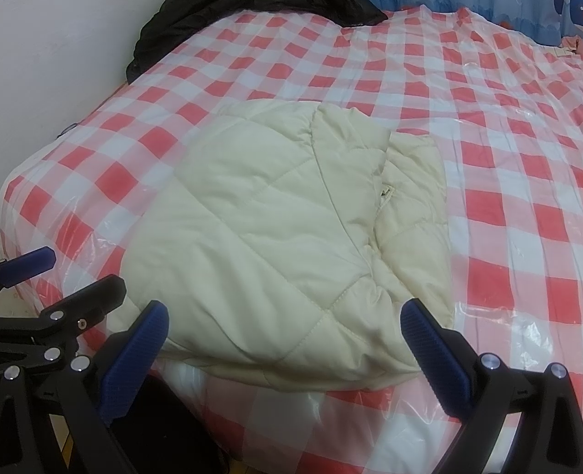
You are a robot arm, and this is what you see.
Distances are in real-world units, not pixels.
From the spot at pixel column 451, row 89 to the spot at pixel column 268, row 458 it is 699 mm.
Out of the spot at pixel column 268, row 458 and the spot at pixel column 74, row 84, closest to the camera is the spot at pixel column 268, row 458.
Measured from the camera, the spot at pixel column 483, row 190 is 309 mm away.
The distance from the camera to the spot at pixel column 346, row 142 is 248 mm.
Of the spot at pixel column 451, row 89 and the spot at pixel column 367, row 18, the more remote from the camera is the spot at pixel column 367, row 18.
